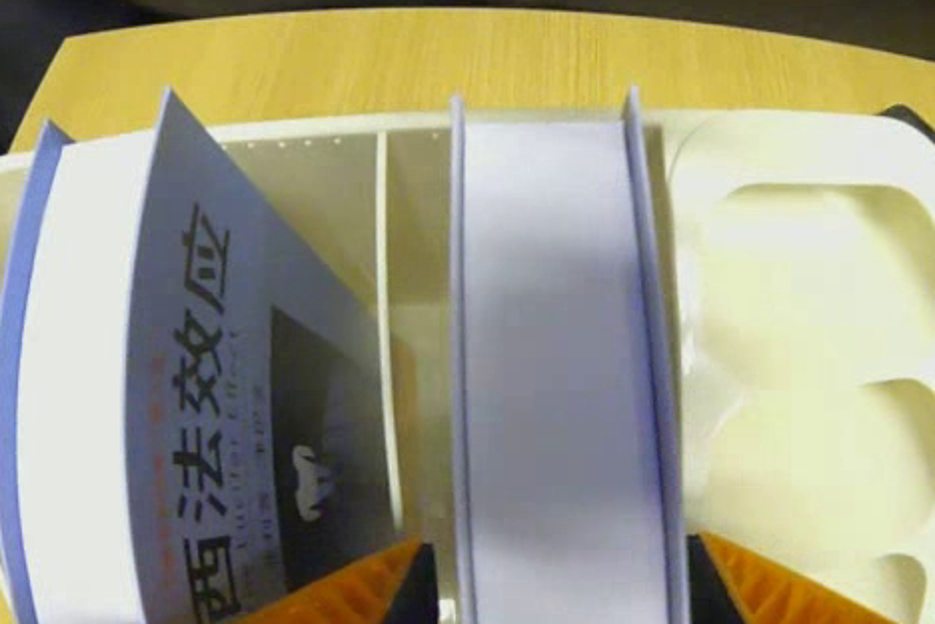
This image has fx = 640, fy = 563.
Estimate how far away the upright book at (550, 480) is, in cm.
10.5
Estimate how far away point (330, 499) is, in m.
0.19
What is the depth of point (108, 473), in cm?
8.4
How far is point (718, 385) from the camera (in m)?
0.17
